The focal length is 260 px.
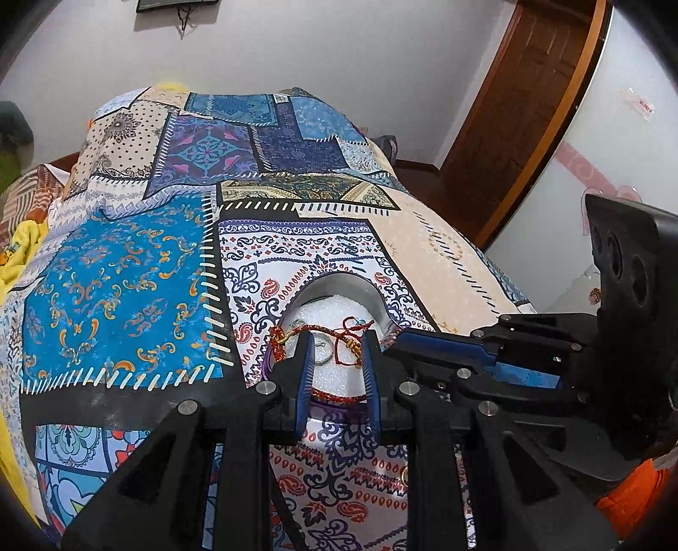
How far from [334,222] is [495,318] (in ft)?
0.699

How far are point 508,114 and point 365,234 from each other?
189.9 cm

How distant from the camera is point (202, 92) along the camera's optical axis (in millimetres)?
941

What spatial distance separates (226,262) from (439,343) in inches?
6.64

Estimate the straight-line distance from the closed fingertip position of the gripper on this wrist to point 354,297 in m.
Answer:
0.063

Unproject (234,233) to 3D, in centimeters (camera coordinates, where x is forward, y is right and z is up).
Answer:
(21.8, -9.4, 3.5)

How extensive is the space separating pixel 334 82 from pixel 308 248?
1.450m

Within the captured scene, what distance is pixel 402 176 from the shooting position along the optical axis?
6.268ft

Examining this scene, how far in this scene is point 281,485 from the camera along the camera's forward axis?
112mm

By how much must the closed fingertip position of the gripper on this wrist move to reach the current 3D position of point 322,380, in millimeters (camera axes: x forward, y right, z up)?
(5, -9, -25)

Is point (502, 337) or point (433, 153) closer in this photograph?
point (502, 337)

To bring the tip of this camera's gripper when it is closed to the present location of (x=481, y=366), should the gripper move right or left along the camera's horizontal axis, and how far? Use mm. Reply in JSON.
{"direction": "right", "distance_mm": 67}

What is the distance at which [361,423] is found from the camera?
14.3cm

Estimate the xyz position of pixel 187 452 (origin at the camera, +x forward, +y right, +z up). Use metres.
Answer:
(0.047, -0.039, -0.046)

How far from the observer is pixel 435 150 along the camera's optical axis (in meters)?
1.987

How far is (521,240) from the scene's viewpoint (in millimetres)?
990

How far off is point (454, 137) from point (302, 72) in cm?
137.4

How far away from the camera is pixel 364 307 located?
188 millimetres

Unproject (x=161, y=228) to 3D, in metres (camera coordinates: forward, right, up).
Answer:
(0.223, -0.186, 0.046)

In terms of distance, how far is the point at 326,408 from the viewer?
125 millimetres

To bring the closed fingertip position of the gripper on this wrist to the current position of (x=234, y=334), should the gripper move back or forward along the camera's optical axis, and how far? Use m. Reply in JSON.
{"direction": "forward", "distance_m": 0.038}

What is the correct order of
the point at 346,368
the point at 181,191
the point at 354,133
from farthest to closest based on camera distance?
the point at 354,133 → the point at 181,191 → the point at 346,368

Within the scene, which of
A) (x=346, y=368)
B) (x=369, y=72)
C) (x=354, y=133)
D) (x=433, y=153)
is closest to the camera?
(x=346, y=368)

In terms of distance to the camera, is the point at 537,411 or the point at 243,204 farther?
the point at 243,204

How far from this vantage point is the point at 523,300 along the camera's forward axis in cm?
32.2

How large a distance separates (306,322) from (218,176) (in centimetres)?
32.0
